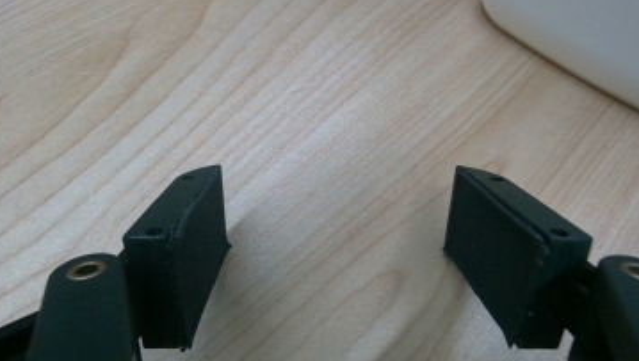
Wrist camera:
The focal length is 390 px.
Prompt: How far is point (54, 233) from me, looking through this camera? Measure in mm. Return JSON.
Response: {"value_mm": 104}

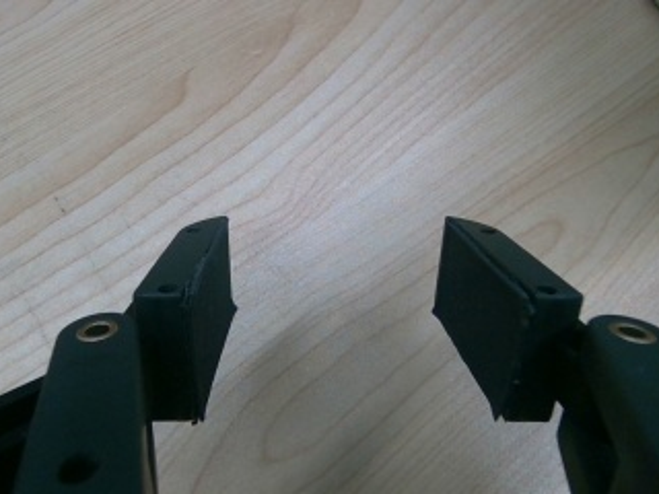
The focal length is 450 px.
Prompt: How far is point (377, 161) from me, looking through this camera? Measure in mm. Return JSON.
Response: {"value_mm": 146}

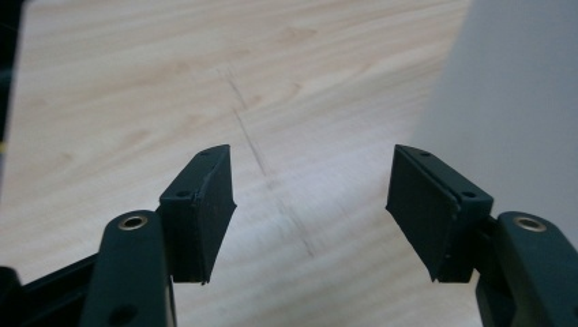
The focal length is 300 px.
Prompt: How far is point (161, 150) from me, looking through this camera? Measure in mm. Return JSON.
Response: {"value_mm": 193}

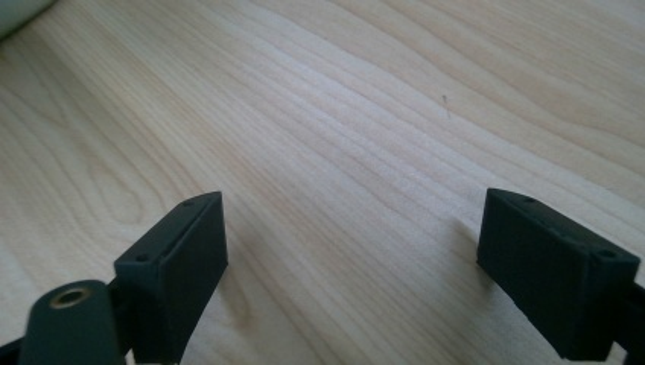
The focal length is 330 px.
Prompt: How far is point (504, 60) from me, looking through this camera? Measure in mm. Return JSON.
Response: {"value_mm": 131}

